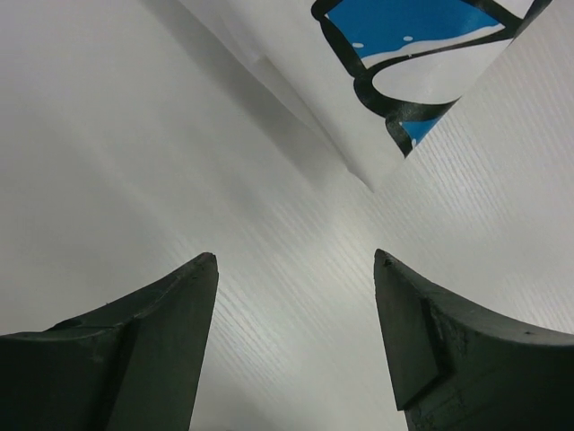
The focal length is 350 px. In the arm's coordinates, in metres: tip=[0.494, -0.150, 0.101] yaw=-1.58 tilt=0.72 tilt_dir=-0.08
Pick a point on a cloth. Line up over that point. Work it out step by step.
Cloth: pixel (369, 72)
Where the gripper would land: (287, 228)
Error right in the image ≈ 0.034 m
Error up in the image ≈ 0.080 m
Image right, in the arm's axes = (cos(yaw), sin(yaw)) = (cos(-1.58), sin(-1.58)) = (-0.009, -1.000)
Image up, in the arm's axes = (-sin(yaw), cos(yaw)) = (1.000, -0.009)
Move = error right × image right + error up × image up = 0.034 × (-0.009, -1.000) + 0.080 × (1.000, -0.009) = (0.080, -0.035) m
Target = tip + move = (0.494, -0.150) + (0.080, -0.035) = (0.574, -0.185) m
Length of the move = √(0.080² + (-0.035)²) = 0.087 m
Lined up before moving (within 0.02 m)? 0.087 ≥ 0.02, so no
